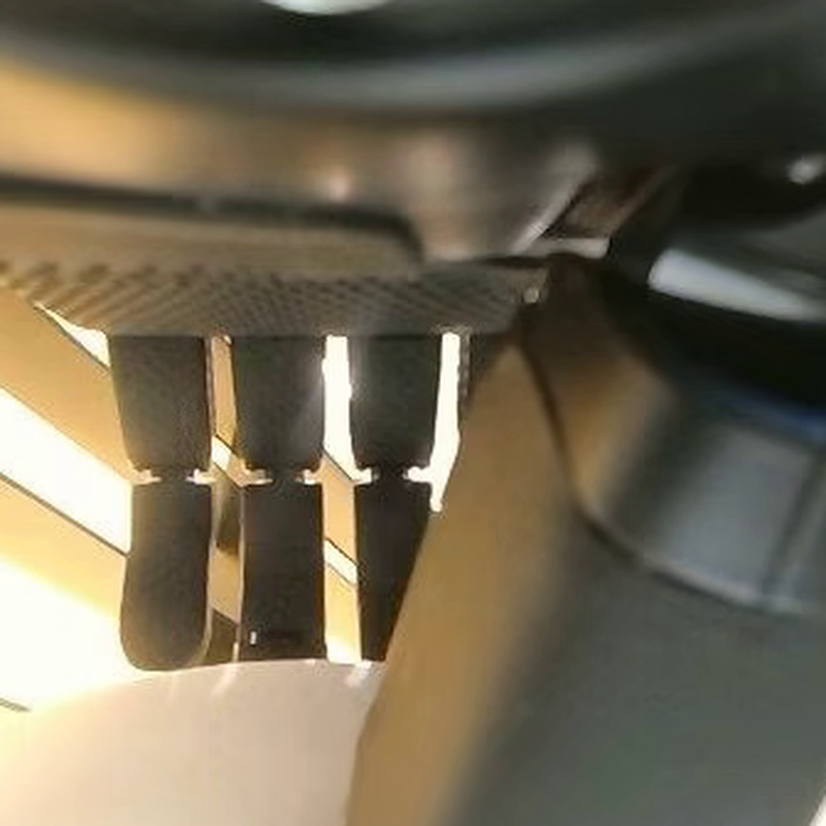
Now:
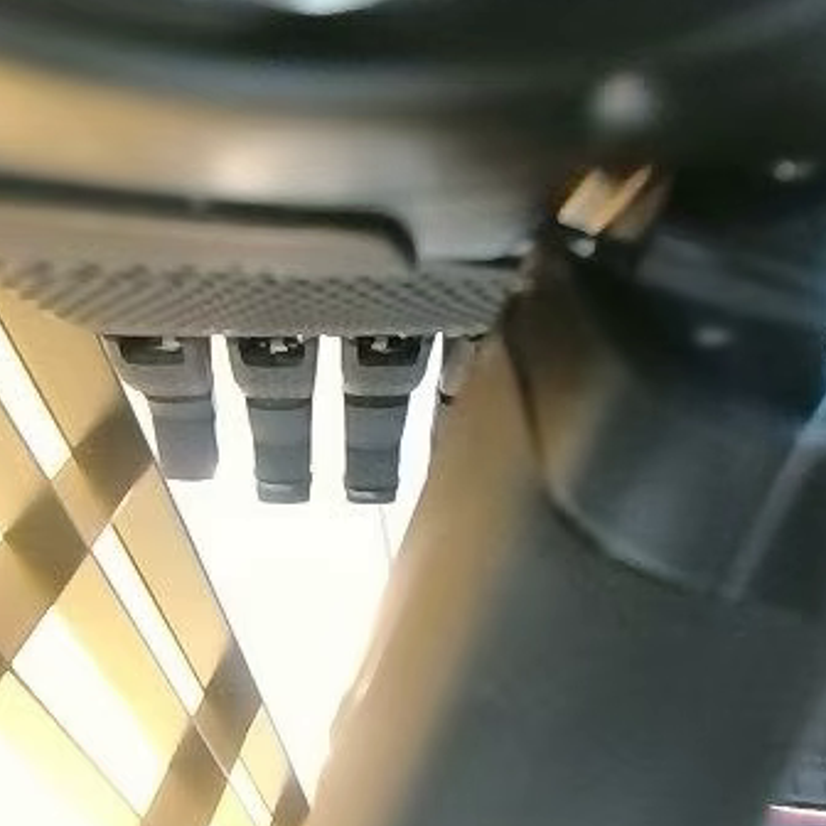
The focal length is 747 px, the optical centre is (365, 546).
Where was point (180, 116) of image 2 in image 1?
on the gripper
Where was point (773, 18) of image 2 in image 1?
on the gripper
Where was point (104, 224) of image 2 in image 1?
on the gripper
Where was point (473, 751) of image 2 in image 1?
on the gripper
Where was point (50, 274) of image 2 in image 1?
on the gripper
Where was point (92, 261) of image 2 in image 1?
on the gripper
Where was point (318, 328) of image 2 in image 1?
on the gripper
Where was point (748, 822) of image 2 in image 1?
on the gripper
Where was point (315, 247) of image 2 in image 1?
on the gripper
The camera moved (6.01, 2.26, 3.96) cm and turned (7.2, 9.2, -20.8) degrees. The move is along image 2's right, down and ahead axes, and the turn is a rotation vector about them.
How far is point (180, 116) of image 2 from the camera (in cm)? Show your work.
Match in image 1: it moves with the camera, so can't triangulate
Depth ≈ 4.8 cm
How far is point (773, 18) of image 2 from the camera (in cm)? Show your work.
Match in image 1: it moves with the camera, so can't triangulate
Depth ≈ 4.2 cm
